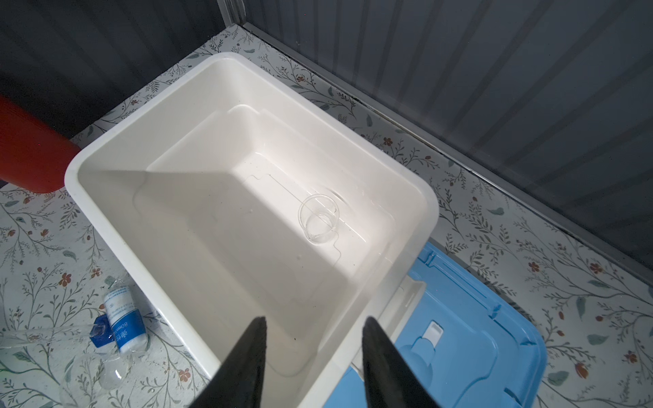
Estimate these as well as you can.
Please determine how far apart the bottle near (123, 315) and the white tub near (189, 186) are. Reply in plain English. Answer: Straight-line distance, the bottle near (123, 315) to the white tub near (189, 186): 18.8cm.
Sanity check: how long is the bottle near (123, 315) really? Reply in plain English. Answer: The longest visible dimension of the bottle near (123, 315) is 9.1cm.
